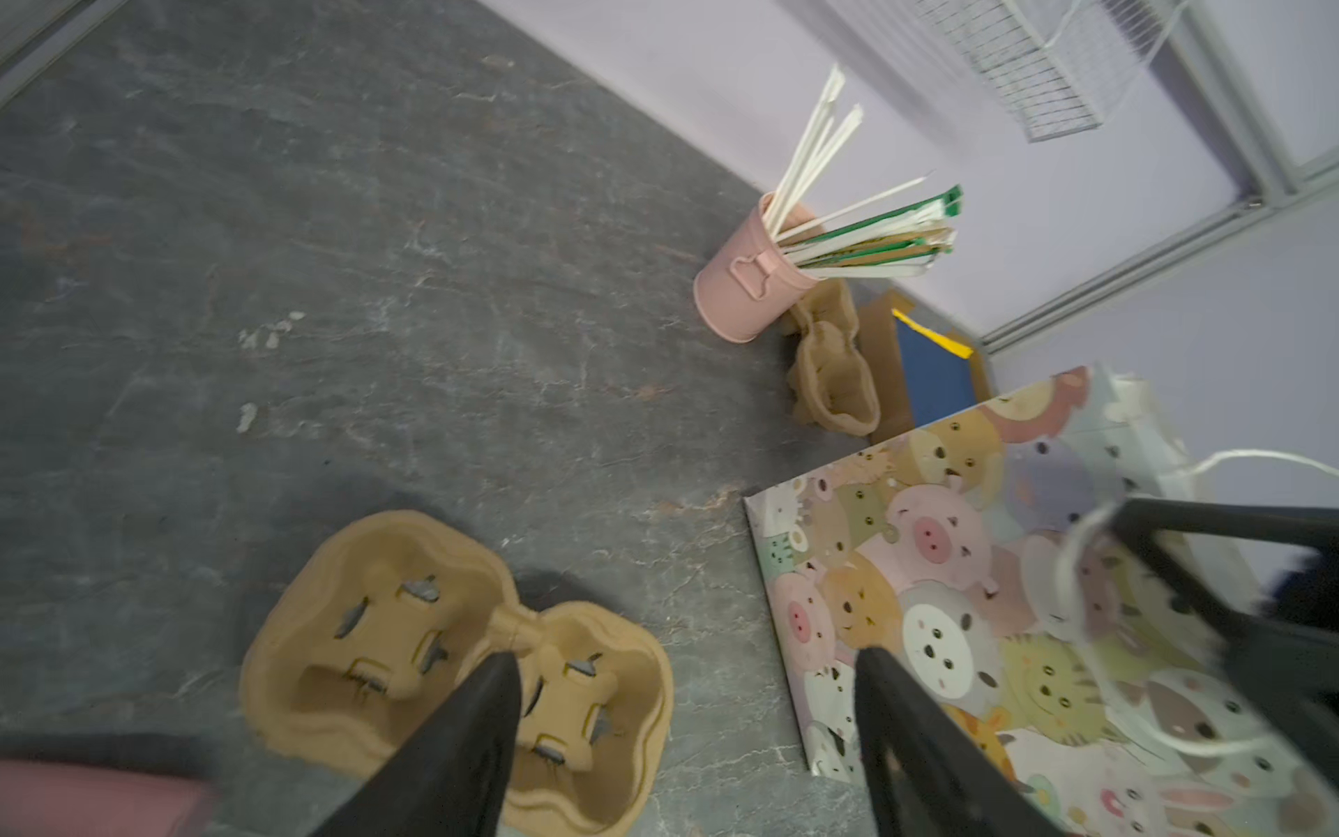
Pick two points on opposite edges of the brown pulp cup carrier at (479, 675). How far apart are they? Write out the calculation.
Physical span ≈ 21.3 cm
Edges: (274, 608), (665, 736)
Apparent span = √((665 − 274)² + (736 − 608)²) = 411 px
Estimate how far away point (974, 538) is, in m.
0.269
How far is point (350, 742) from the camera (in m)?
0.214
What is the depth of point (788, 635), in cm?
38.3
